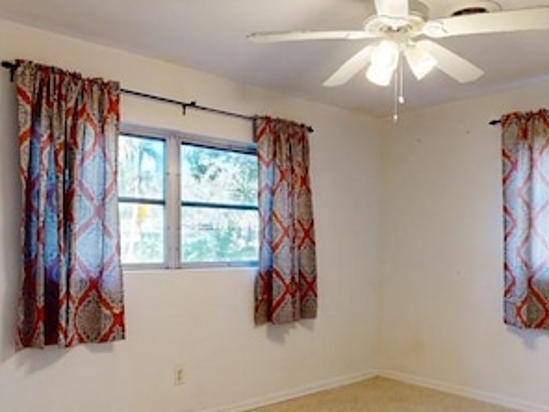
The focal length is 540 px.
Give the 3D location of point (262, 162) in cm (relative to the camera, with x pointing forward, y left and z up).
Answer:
(389, 6, 30)

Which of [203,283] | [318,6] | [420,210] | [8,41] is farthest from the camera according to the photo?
[420,210]

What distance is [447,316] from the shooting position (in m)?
4.11

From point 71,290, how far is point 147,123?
3.63ft

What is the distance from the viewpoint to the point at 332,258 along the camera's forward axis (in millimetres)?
4363

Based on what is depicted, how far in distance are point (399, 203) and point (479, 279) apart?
997 mm

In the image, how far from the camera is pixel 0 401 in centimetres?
294

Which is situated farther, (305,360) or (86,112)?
(305,360)

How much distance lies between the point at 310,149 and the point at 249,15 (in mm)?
1638

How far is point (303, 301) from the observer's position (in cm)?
402

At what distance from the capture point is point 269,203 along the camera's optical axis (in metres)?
3.88

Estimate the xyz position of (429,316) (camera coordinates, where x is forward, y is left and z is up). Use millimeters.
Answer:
(4254, -1289, -912)

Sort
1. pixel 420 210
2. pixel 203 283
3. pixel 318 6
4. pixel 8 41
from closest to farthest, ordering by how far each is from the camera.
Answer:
pixel 318 6
pixel 8 41
pixel 203 283
pixel 420 210

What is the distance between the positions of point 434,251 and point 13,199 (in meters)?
2.94

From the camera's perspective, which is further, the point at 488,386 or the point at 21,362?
the point at 488,386

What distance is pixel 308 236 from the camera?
406cm

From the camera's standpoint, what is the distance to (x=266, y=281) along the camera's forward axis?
152 inches

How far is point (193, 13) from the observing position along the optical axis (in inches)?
111

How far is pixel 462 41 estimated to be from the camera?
2.93 m

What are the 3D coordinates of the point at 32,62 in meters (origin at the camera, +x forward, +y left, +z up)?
(3.08, 1.23, 0.74)

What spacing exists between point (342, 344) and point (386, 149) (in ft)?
5.70

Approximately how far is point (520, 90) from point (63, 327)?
10.8ft
